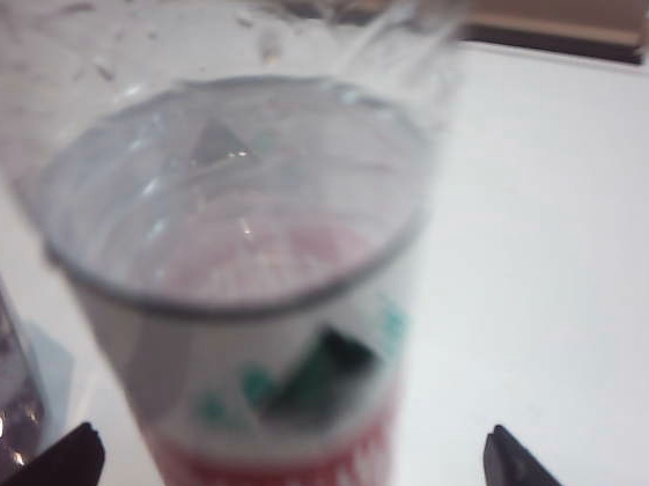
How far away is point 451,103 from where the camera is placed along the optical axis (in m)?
0.38

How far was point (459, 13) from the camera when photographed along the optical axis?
504mm

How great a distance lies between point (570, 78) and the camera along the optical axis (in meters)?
0.40

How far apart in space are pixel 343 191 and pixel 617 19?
36.3cm

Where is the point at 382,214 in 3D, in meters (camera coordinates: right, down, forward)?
(0.031, -0.015, 0.280)

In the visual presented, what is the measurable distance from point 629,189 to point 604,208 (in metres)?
0.03

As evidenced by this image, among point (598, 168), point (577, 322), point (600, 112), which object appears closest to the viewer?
point (577, 322)

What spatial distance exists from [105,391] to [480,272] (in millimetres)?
166

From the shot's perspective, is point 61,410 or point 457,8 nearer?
point 61,410

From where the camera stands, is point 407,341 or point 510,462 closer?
point 510,462

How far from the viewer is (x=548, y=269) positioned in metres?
0.24

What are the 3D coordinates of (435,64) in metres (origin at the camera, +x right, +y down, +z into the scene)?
(0.091, -0.147, 0.429)

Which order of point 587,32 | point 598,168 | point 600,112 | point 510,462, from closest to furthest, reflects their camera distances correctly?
point 510,462
point 598,168
point 600,112
point 587,32

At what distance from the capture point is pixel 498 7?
1.658 ft

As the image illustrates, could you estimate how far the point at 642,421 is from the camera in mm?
185

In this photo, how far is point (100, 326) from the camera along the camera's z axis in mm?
223

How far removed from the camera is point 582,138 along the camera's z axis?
334 millimetres

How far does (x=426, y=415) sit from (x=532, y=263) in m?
0.10

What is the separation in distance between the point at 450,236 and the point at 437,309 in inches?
2.00

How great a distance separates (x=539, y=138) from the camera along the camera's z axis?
33.5 cm

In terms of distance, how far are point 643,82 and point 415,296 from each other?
0.30 m

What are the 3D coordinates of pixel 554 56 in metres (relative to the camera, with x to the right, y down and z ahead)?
(0.193, -0.157, 0.437)
